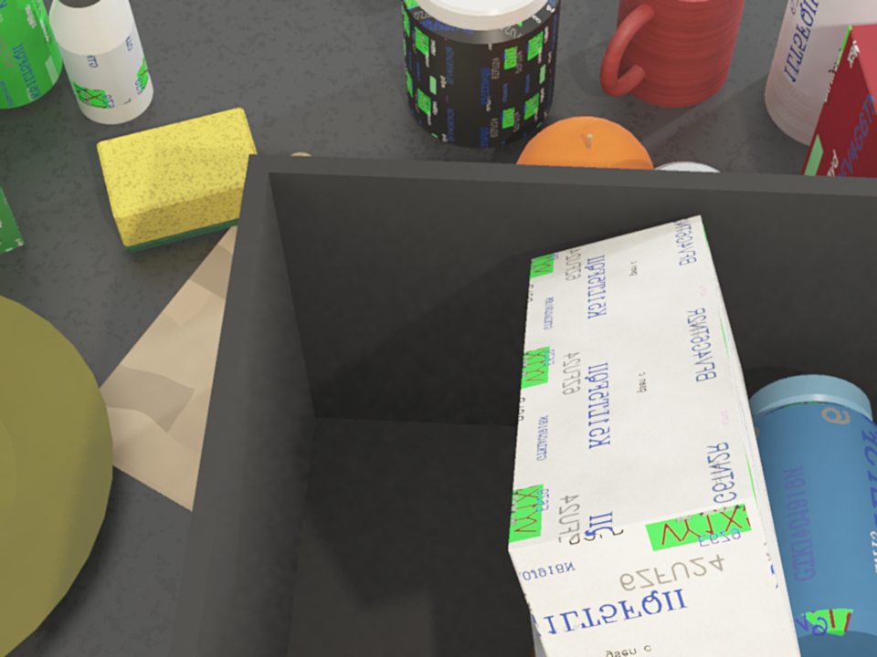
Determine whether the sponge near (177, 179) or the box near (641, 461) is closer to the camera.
box
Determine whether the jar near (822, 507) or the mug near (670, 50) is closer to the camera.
jar
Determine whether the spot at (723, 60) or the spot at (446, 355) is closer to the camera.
spot at (446, 355)
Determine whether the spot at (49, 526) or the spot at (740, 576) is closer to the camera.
spot at (740, 576)
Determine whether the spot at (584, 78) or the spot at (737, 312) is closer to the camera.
spot at (737, 312)
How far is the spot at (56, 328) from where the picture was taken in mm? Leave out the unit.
822
